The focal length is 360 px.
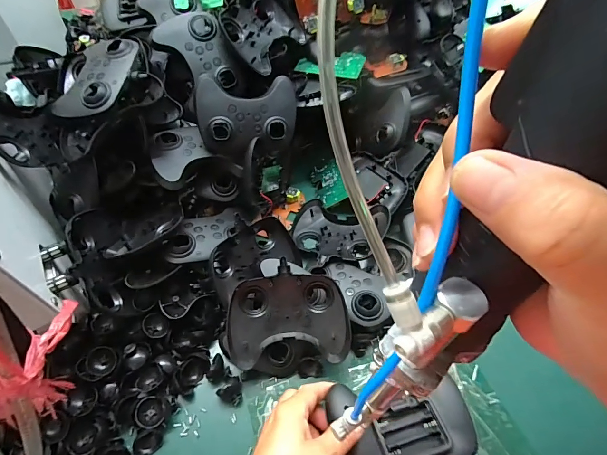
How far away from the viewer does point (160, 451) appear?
0.330 meters

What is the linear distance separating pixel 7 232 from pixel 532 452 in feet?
1.664

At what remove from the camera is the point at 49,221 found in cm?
40.5

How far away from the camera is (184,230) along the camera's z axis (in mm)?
409

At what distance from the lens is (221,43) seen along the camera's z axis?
0.438 meters

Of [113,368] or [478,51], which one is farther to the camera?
[113,368]

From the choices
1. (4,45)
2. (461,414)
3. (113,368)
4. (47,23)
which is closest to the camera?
(461,414)

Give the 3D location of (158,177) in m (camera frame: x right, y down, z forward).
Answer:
(-0.166, -0.057, 0.398)

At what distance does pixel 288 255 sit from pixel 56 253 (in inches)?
9.84

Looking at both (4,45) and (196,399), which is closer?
(196,399)

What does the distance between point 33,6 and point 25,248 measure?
2.176 ft

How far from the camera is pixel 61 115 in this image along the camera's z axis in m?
0.378

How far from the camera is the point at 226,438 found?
1.117ft

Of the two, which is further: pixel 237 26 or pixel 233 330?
pixel 237 26

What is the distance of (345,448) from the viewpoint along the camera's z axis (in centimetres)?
27.8

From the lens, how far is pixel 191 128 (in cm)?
44.2

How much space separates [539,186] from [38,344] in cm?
22.3

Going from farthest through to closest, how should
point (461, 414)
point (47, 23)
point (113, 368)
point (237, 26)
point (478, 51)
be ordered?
1. point (47, 23)
2. point (237, 26)
3. point (113, 368)
4. point (461, 414)
5. point (478, 51)

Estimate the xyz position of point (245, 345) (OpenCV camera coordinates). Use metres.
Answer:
(-0.061, 0.122, 0.364)

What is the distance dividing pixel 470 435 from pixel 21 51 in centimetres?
76.0

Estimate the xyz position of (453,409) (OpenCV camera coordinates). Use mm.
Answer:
(130, 159, 318)

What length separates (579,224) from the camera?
0.081m

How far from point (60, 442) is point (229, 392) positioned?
0.155 m
